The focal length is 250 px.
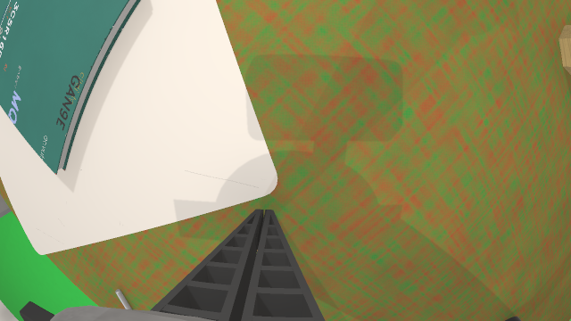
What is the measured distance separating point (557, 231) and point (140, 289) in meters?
0.39

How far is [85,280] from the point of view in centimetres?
15.4

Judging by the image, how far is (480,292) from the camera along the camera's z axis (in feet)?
0.52

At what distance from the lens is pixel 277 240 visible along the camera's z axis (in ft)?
0.31

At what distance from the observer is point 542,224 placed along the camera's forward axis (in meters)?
0.14

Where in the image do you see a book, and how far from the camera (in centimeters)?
[54,66], 9.9 centimeters

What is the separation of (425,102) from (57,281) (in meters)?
2.34

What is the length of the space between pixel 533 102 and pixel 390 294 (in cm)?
17.0

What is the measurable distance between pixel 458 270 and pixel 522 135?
0.358 ft

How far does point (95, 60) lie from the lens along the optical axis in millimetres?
100

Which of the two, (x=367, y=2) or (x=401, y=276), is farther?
(x=401, y=276)

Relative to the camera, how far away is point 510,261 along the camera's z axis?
0.15 metres

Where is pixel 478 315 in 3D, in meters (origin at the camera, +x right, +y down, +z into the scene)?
(0.193, 0.155, 0.169)

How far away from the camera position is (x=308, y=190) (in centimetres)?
12.9

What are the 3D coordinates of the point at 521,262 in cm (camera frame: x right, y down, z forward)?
(22.2, 9.6, 15.2)

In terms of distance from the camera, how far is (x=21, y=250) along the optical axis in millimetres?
1176
